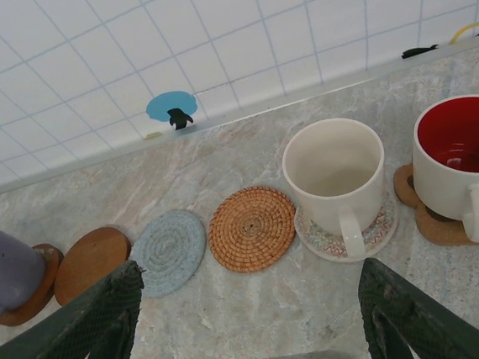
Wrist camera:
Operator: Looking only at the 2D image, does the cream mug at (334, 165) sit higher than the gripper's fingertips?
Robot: Yes.
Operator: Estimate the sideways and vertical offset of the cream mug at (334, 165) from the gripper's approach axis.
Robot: Right: 8.6 centimeters; down: 7.7 centimeters.
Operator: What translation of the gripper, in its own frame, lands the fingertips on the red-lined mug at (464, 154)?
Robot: Right: 21.6 centimeters; down: 6.7 centimeters; forward: 22.7 centimeters.
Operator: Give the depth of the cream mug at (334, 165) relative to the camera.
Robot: About 32.6 centimeters.
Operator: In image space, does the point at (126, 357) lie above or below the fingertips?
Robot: Below.
